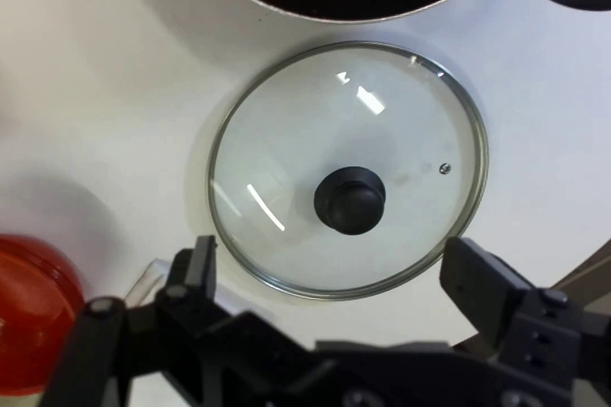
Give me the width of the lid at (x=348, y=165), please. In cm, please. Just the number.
24.5
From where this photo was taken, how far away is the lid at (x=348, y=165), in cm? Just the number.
36.9
